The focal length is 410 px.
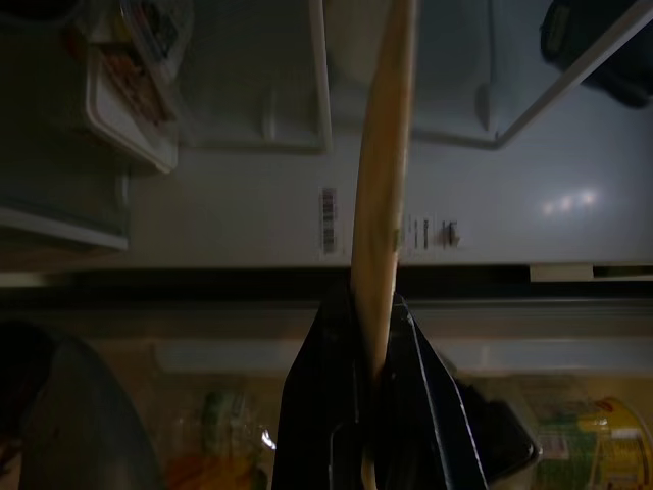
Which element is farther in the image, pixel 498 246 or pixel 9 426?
pixel 498 246

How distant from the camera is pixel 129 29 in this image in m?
0.267

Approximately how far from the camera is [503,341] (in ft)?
1.431

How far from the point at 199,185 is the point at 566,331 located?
42.7 cm

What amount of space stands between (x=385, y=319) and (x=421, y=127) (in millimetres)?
404

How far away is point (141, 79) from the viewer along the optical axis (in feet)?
1.021

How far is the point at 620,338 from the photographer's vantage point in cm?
44.3

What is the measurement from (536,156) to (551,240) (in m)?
0.093

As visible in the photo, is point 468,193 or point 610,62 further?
point 468,193

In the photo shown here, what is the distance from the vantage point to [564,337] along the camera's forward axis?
440 mm

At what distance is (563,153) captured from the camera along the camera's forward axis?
44.1 cm

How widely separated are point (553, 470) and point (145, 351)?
411mm

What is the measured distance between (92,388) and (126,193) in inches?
8.37

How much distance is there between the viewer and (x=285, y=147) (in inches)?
17.28

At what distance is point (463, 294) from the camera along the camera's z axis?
43.9 centimetres

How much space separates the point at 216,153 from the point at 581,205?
39.9 cm

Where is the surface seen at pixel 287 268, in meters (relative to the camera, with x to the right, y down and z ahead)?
(-0.045, 0.022, 0.439)

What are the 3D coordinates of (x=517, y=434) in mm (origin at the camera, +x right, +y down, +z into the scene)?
(125, 123, 269)

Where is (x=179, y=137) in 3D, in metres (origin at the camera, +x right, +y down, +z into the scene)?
(-0.161, -0.119, 0.433)

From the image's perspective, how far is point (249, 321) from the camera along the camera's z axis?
42.9 cm
